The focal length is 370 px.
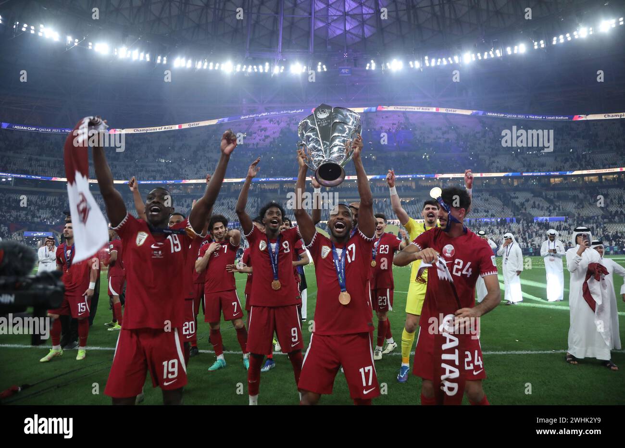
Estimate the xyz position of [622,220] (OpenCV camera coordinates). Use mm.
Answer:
(31034, -313, 37406)

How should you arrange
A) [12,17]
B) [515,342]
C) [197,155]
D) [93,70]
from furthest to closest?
[197,155] → [93,70] → [12,17] → [515,342]

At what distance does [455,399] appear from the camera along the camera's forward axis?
3.20 metres

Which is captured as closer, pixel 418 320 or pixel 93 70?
pixel 418 320

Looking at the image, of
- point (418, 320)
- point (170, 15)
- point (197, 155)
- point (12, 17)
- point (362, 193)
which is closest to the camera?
point (362, 193)

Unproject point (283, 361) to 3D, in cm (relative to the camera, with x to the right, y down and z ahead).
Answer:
(-51, 239, 652)

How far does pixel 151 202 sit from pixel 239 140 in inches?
1437

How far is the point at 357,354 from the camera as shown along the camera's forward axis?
10.6 ft

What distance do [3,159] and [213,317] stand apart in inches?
1781

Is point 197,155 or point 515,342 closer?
point 515,342

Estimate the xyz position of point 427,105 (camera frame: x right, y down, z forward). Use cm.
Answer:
(1423, -1459, 4616)

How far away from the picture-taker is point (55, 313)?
6629 mm

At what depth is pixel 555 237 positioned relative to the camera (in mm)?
12148

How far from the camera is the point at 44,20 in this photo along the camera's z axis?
92.4ft

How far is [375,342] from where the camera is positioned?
7574 mm

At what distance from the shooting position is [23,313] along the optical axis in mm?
2215

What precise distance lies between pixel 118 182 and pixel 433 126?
39.9 metres

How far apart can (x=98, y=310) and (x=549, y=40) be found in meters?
40.5

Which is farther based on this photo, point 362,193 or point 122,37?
point 122,37

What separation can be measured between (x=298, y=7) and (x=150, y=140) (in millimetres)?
25894

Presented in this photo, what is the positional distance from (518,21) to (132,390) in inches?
1620

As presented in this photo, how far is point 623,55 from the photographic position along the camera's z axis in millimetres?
37812

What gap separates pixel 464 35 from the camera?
3622 cm
